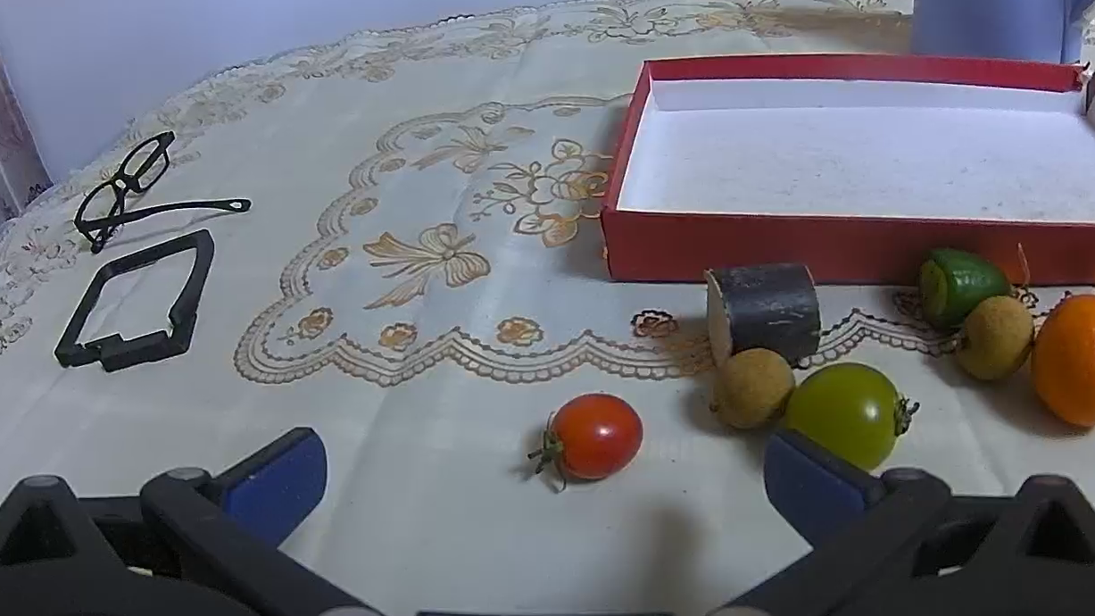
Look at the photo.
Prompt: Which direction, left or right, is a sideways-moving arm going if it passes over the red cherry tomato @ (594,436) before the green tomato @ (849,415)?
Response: right

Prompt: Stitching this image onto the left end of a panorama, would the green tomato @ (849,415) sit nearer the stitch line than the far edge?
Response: yes

